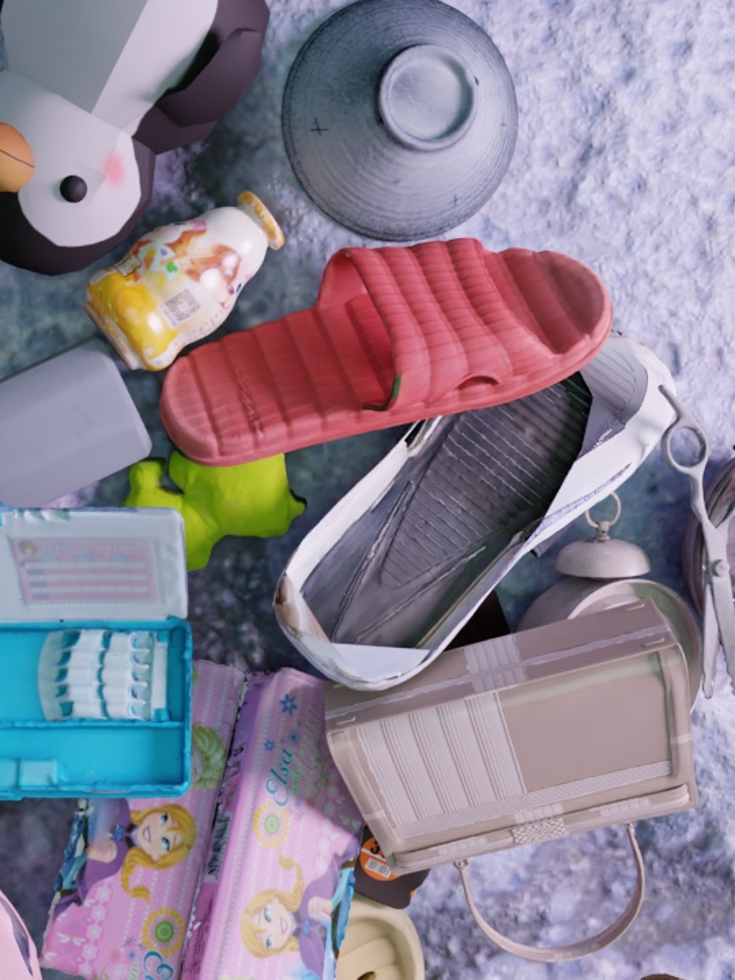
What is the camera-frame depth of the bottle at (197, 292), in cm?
66.9
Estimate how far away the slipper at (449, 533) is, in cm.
68.4
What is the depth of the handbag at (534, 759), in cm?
66.6
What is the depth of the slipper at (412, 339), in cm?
66.4
